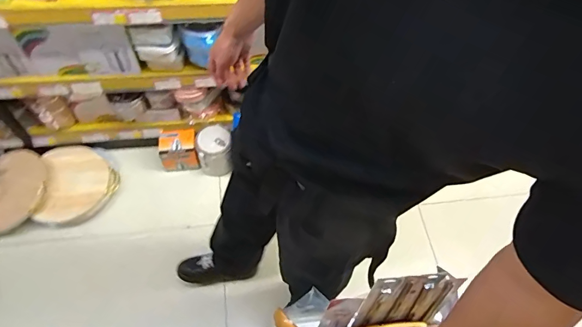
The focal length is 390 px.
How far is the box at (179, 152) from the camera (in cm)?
152.7
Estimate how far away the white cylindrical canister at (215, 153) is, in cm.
150.4
